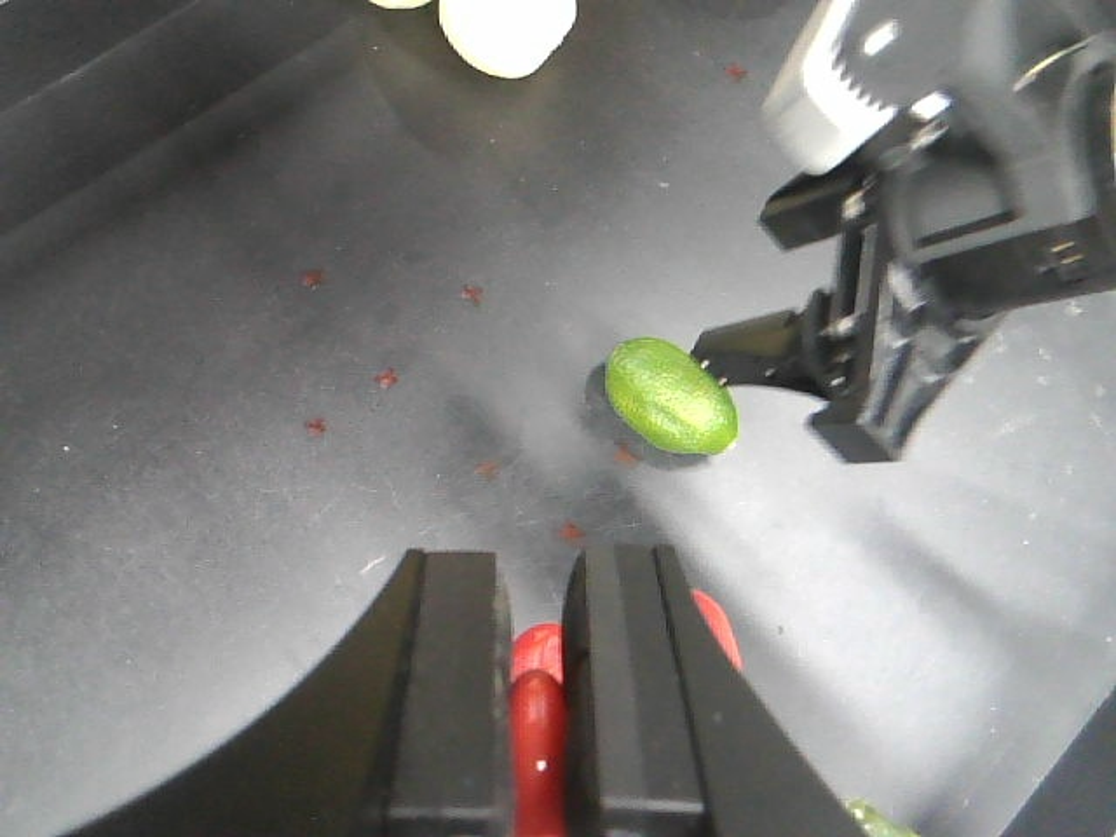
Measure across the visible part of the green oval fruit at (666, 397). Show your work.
Real size ≈ 8.0 cm
Endpoints: (616, 347), (720, 451)
Apparent size = √((720 - 616)² + (451 - 347)²) = 147 px
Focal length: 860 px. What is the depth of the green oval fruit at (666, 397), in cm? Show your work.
Distance = focal length · real size / apparent size = 860 · 8.0 / 147 = 46.8 cm
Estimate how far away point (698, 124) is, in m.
0.577
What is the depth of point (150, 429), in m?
0.475
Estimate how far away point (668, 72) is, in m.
0.589
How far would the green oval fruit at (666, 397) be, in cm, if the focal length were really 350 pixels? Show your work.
Distance = focal length · real size / apparent size = 350 · 8.0 / 147 = 19.0 cm
